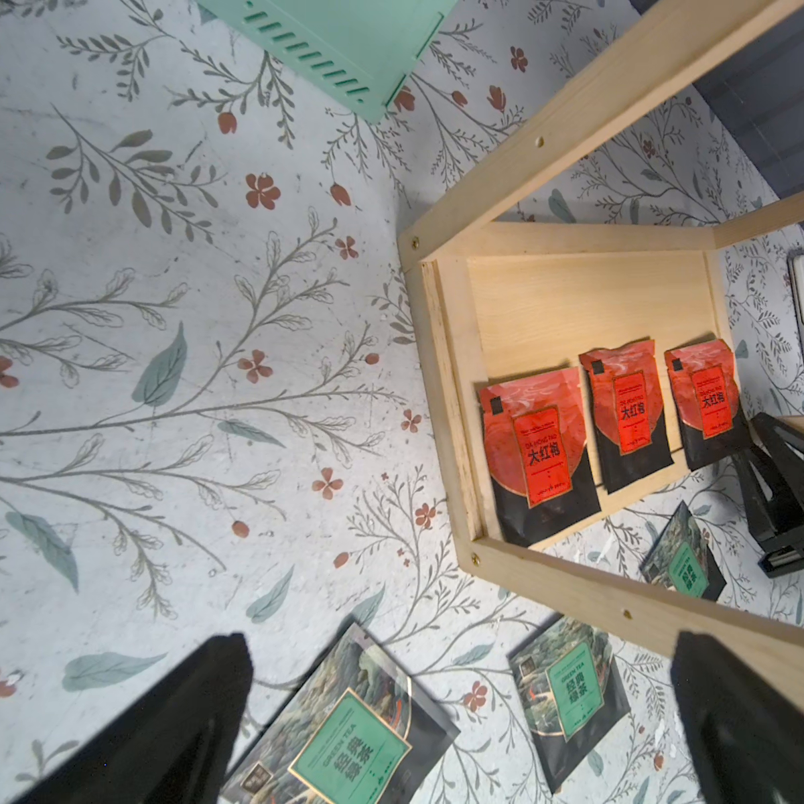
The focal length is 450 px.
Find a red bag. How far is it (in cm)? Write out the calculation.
Location: (534, 420)
Edge pixels: (525, 378), (551, 534)
Apparent size = sqrt((551 - 525)**2 + (534 - 378)**2) = 158 px
Actual size ~ 8.8 cm
Distance = focal length * actual size / apparent size = 450 * 8.8 / 158 = 25.1 cm
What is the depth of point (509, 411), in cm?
25.7
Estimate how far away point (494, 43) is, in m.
0.31
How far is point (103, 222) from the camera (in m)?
0.18
